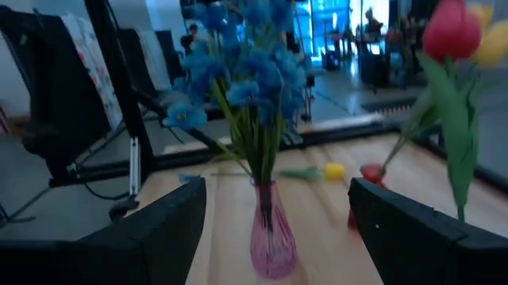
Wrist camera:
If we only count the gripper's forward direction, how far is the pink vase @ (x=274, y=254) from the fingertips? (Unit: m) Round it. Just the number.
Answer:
0.18
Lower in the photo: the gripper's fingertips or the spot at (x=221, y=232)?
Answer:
the spot at (x=221, y=232)
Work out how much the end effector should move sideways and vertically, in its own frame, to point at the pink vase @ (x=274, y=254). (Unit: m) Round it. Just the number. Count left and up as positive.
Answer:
-0.01, -0.21
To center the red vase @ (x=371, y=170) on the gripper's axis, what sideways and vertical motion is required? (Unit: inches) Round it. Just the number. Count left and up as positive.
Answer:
-6, -5
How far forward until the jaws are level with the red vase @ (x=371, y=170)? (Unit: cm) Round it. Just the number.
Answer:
25
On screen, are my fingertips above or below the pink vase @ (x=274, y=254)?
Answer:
above
